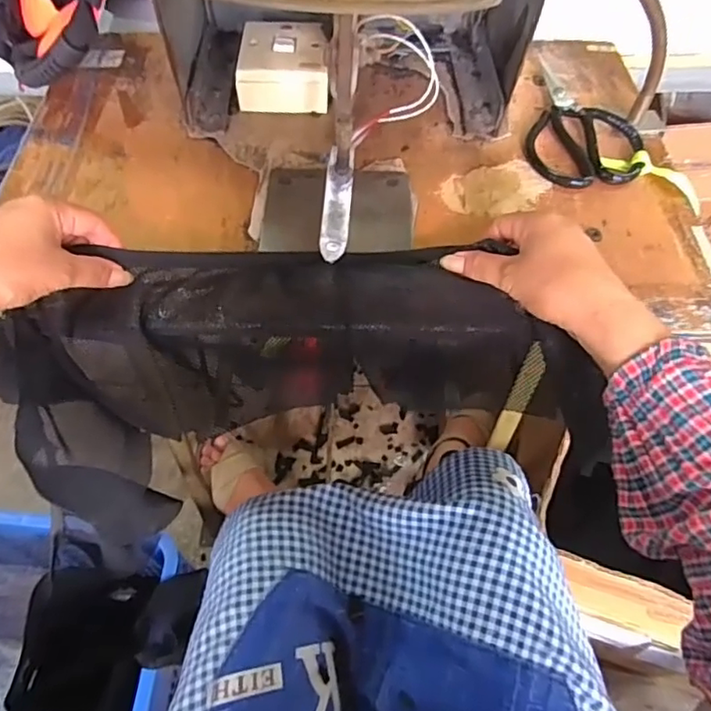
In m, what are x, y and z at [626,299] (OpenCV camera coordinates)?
(0.162, -0.035, 0.349)

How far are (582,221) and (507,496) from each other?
0.799 feet

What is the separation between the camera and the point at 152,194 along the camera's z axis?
0.493 meters

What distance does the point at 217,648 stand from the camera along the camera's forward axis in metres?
0.440

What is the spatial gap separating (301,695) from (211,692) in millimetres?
67

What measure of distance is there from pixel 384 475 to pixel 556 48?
79.6 cm

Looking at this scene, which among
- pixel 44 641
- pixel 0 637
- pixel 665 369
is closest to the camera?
pixel 665 369

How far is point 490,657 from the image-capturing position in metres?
0.437

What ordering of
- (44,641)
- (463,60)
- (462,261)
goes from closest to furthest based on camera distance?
1. (462,261)
2. (463,60)
3. (44,641)

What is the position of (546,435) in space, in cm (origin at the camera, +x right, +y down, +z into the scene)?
(28.5, 11.8, 87.4)

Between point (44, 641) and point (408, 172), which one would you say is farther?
point (44, 641)

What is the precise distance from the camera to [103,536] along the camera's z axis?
67.8 centimetres

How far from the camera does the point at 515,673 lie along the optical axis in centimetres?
42.9

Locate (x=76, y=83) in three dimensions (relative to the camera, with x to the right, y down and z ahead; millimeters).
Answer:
(-285, -278, 564)

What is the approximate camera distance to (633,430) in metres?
0.337

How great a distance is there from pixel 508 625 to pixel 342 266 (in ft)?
0.983

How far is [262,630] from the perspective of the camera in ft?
1.475

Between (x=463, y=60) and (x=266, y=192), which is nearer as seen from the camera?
(x=266, y=192)

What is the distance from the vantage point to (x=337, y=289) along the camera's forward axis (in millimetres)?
444

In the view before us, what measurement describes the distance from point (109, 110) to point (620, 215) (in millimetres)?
490

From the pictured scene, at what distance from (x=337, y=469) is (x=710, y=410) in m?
0.893

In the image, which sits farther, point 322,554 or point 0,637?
point 0,637

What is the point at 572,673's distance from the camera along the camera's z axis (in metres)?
0.434
